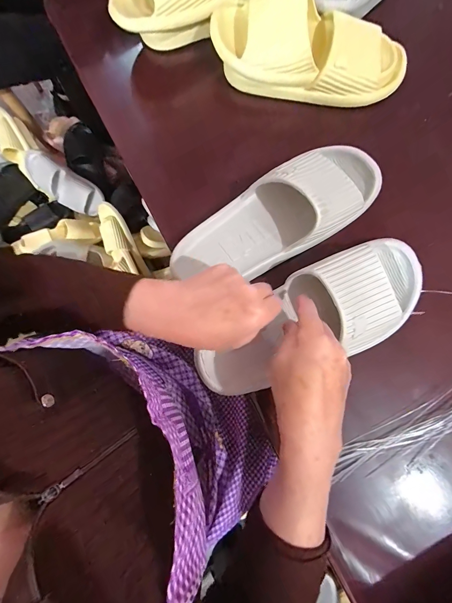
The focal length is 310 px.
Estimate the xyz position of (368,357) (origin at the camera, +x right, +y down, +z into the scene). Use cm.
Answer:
(17.3, 6.9, 37.6)

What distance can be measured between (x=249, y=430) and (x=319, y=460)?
28.1 cm

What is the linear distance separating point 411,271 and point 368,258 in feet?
0.216

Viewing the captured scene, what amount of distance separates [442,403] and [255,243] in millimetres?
288

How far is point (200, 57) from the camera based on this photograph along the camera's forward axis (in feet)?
1.540

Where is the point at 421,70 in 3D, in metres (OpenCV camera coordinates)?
(0.290, -0.342, 0.458)

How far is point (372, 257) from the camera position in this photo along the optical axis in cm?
35.1

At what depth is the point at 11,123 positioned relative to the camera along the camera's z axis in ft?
3.152

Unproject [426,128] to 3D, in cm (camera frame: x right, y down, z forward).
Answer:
(29.3, -25.3, 45.3)

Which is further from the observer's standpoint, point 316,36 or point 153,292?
point 316,36

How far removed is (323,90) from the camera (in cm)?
42.5

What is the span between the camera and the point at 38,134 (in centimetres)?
108.4

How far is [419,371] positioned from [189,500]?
0.302m

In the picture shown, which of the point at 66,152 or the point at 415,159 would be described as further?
the point at 66,152

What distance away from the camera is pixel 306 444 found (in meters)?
0.251

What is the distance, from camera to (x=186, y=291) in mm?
284

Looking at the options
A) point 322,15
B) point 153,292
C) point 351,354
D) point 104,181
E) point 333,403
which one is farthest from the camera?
point 104,181

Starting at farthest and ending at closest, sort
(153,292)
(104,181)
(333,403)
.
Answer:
1. (104,181)
2. (153,292)
3. (333,403)

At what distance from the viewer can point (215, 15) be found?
411 mm

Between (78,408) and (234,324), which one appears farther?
(234,324)

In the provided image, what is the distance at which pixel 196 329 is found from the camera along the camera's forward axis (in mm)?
276

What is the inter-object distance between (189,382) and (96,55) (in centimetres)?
56.0

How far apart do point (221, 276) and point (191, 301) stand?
38 mm
